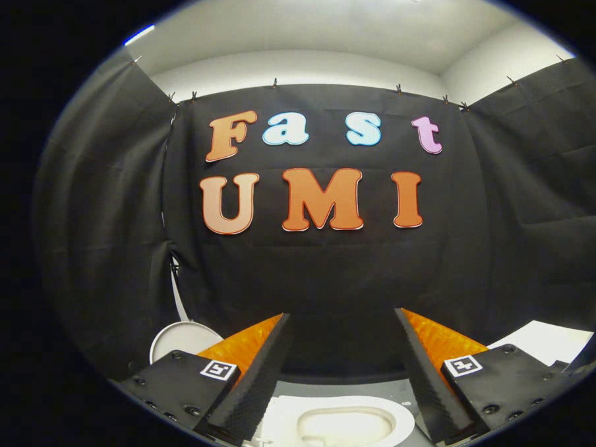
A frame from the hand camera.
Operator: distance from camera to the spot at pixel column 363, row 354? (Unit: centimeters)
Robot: roughly 104.3 centimeters
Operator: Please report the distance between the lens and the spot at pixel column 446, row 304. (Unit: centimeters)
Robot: roughly 94.1 centimeters
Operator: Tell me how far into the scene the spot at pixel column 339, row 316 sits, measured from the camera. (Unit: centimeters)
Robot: roughly 104.3 centimeters
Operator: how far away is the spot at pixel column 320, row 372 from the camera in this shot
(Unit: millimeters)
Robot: roughly 1098 millimeters
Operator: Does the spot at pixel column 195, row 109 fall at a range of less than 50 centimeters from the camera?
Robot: no
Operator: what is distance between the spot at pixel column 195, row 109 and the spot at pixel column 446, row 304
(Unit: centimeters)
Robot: roughly 220.6 centimeters
